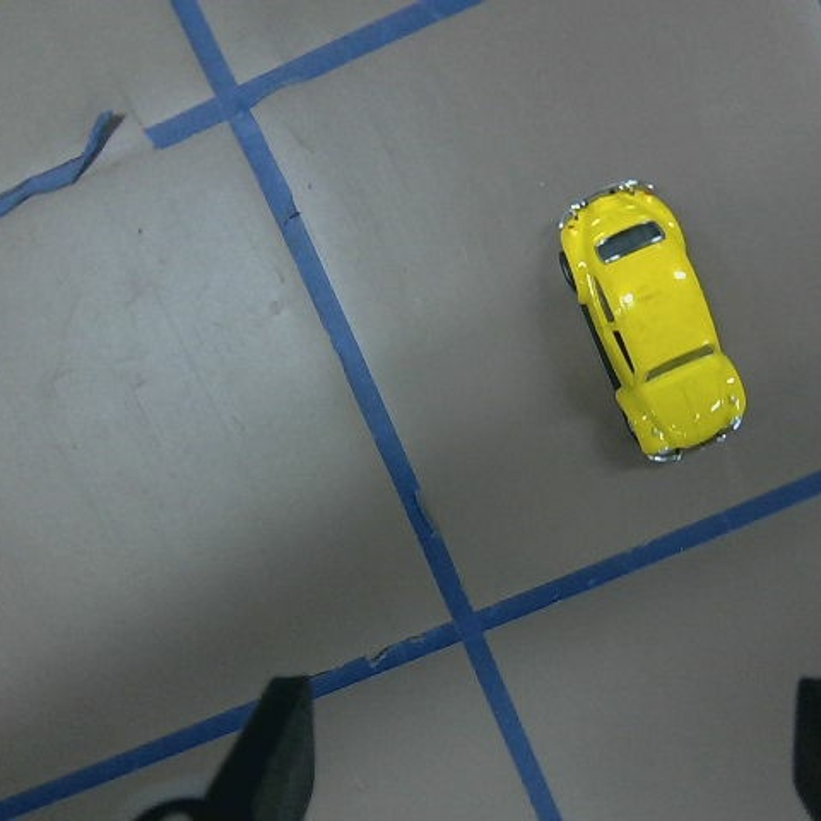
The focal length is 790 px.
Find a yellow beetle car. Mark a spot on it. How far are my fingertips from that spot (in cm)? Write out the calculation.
Where the fingertips would meet: at (546, 697), depth: about 16.0 cm
Yellow beetle car: at (626, 265), depth: about 30.1 cm
Forward = object depth - fingertip depth = 30.1 - 16.0 = 14.1 cm
Right of the fingertips: about 4.1 cm
Down from the fingertips: about -11.3 cm
Straight-line distance = sqrt(forward^2 + right^2 + down^2) = sqrt(14.1^2 + 4.1^2 + (-11.3)^2) = 18.5 cm
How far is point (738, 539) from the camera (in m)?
0.343
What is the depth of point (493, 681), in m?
0.350
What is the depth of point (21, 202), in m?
0.322
